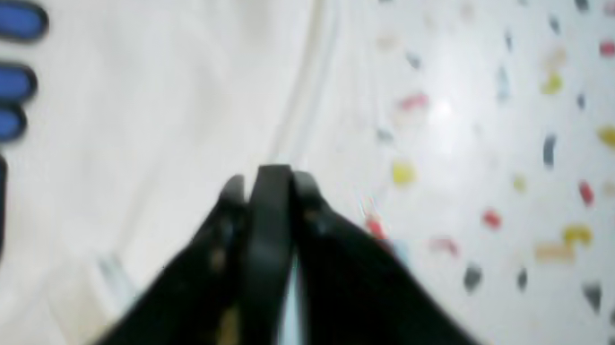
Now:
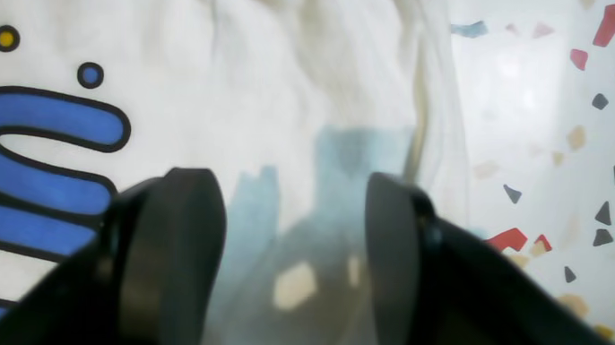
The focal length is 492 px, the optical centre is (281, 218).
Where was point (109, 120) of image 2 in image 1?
[27, 14]
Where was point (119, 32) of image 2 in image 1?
out of view
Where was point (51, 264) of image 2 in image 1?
out of view
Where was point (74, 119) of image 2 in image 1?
out of view
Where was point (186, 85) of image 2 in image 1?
out of view
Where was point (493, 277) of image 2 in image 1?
on the gripper
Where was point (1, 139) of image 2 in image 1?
out of view
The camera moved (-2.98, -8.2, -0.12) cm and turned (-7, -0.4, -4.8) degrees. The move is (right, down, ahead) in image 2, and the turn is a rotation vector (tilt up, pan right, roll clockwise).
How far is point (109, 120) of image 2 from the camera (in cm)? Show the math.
In image 1: (27, 14)
Lens distortion: small
With the camera's turn undone = (27, 14) rotated by (7, 0.4, 4.8) degrees = (37, -82)
Disparity in y = -82 - 120 = -202 px
Pixels from centre = -82 - 218 = -300 px
Depth = (focal length · move down - pixels from centre · move ahead) / disparity = (492 · (-8.2) - (-300) · (-0.12)) / (-202) = (-4034.4 - 36) / (-202) = -4070.4 / (-202) = 20.2 cm
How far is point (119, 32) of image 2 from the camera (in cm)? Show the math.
In image 1: out of view, so can't triangulate
Depth by eye ≈ 20.5 cm
